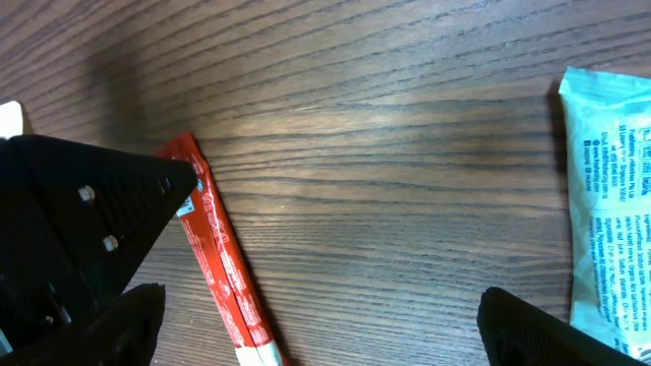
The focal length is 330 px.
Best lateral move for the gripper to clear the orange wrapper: right.
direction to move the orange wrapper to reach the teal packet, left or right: right
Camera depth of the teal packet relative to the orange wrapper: closer.
